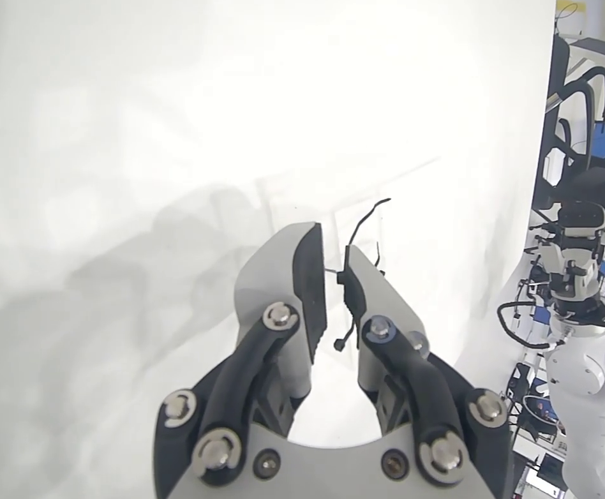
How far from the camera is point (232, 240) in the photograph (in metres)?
0.138

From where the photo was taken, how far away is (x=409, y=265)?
0.261 metres

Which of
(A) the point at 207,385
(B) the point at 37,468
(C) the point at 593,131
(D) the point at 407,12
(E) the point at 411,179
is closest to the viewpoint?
(A) the point at 207,385

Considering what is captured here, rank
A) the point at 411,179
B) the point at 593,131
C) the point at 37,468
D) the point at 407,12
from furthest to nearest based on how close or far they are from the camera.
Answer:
the point at 593,131
the point at 411,179
the point at 407,12
the point at 37,468

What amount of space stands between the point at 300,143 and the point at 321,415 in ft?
0.627

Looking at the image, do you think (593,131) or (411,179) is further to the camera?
(593,131)

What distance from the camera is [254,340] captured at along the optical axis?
0.276 feet

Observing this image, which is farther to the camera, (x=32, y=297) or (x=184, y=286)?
(x=184, y=286)

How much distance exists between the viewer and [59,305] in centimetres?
10.1

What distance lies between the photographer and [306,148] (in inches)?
6.01

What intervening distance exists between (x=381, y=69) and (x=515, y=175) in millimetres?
363

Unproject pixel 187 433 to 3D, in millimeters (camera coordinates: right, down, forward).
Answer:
(-25, 41, 68)

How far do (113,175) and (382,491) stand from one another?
113 millimetres

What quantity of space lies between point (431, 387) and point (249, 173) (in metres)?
0.107

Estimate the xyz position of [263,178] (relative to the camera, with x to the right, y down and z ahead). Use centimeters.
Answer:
(-1.7, -3.2, 14.1)

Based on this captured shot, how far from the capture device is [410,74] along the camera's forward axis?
194 mm

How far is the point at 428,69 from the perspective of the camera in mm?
207

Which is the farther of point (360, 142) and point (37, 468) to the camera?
point (360, 142)

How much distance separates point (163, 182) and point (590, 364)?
56.5cm

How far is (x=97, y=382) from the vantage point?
0.376 ft

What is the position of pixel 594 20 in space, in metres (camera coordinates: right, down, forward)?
(3.419, -2.726, 2.979)

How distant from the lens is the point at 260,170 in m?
0.139

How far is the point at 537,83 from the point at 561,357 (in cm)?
40.4
